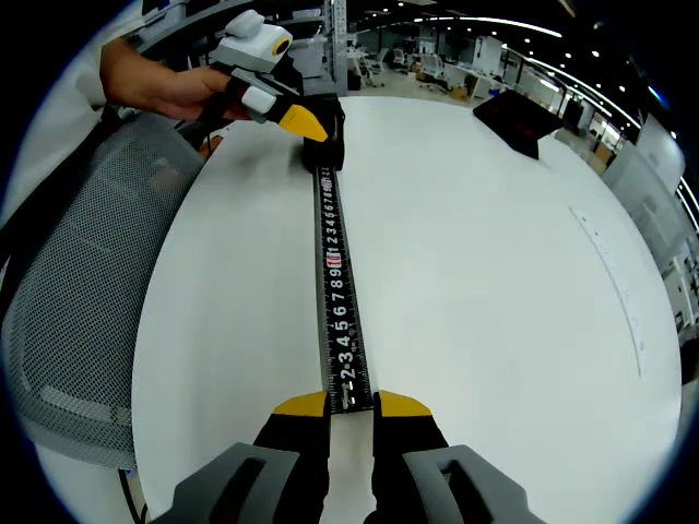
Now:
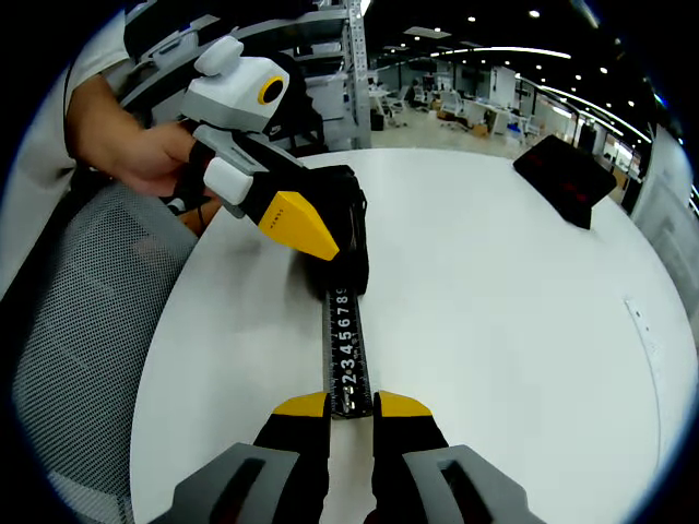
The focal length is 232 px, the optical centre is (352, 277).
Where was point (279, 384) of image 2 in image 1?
[288, 218]
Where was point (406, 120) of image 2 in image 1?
[384, 81]
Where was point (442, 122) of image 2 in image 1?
[421, 84]
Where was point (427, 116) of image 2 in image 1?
[406, 77]
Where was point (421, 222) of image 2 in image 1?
[386, 137]
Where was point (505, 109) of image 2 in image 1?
[487, 75]
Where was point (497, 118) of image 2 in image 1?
[478, 83]
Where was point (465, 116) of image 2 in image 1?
[445, 79]
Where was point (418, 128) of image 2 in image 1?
[396, 88]
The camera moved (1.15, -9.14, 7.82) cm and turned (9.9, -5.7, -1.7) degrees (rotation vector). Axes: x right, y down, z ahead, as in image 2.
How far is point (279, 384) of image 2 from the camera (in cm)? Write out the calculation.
Match in image 1: (288, 218)
Lens distortion: too large to triangulate
Depth by eye ≈ 13.8 cm
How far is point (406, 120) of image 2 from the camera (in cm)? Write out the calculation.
Match in image 1: (384, 81)
Lens distortion: too large to triangulate
Depth by eye ≈ 342.8 cm
